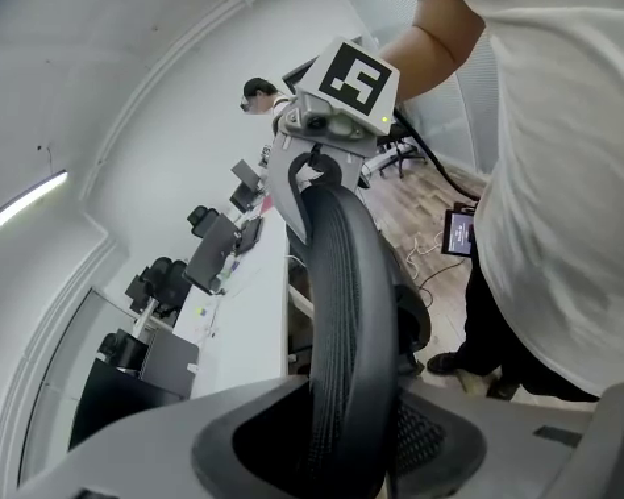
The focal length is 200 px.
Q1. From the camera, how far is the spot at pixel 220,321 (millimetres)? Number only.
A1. 1041

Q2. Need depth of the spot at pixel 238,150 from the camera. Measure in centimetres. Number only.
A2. 283.9

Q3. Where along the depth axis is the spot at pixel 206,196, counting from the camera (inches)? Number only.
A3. 123.9

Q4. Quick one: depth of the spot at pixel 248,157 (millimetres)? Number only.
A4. 2916

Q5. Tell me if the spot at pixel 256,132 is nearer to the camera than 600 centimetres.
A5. Yes

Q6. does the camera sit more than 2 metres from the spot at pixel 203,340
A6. No

